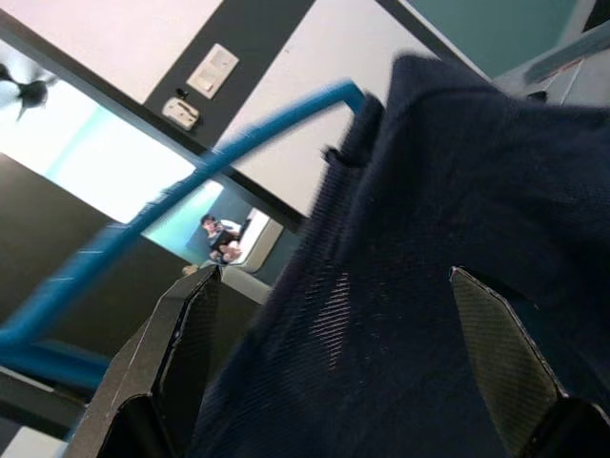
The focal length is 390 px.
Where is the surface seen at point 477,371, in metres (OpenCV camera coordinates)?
(0.043, 0.036, 0.094)

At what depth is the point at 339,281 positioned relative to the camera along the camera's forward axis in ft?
0.36

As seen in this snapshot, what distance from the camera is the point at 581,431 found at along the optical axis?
67 millimetres

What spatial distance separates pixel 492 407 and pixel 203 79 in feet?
3.47

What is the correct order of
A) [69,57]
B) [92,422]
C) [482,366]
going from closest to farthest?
[92,422]
[482,366]
[69,57]

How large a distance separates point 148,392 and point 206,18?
3.721 feet

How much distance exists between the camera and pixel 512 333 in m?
0.08

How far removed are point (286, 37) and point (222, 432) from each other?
3.630 feet

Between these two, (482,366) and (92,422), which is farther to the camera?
(482,366)

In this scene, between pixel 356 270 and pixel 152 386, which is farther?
pixel 356 270

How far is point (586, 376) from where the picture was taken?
0.07 meters

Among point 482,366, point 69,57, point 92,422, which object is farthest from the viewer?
point 69,57

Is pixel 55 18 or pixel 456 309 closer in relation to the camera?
pixel 456 309

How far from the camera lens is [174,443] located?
0.07 metres

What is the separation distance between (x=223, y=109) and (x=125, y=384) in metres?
1.02

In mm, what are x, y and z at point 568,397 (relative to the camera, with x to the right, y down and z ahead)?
(45, 29, 65)

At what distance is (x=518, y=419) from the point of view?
76 millimetres

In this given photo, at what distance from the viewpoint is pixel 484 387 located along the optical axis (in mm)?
90

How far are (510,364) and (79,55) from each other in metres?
1.16

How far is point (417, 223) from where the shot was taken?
117 millimetres

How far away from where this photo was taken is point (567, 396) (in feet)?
0.21

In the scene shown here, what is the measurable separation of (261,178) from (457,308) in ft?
3.06

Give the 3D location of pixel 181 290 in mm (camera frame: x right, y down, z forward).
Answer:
(-29, 16, 92)
